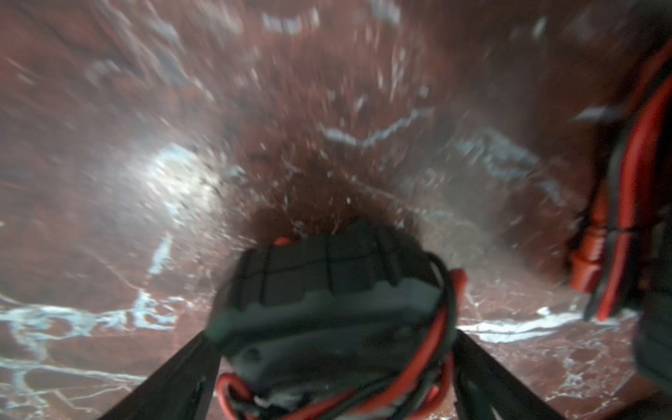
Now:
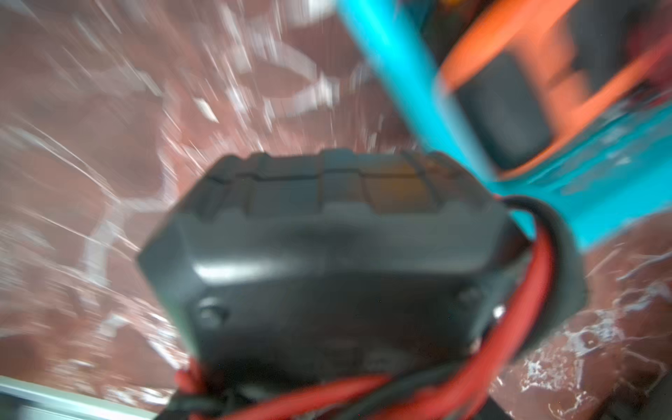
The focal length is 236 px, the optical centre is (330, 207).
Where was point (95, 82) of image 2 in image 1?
out of view
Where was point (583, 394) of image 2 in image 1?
[612, 400]
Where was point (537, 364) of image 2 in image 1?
[578, 376]
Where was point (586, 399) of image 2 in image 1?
[613, 404]
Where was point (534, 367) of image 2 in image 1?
[574, 378]
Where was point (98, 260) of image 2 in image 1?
out of view
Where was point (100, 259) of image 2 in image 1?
out of view
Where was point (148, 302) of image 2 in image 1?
out of view
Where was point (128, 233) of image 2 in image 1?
out of view
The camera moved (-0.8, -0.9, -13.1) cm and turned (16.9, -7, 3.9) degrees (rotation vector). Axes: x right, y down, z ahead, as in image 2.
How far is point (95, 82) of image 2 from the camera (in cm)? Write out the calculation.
Match in image 1: out of view, so can't triangulate
Depth by eye ≈ 19.8 cm
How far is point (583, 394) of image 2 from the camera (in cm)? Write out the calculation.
Match in image 1: (612, 400)
Lens distortion: small, but non-square pixels can throw off triangulation
Depth by eye ≈ 24.0 cm
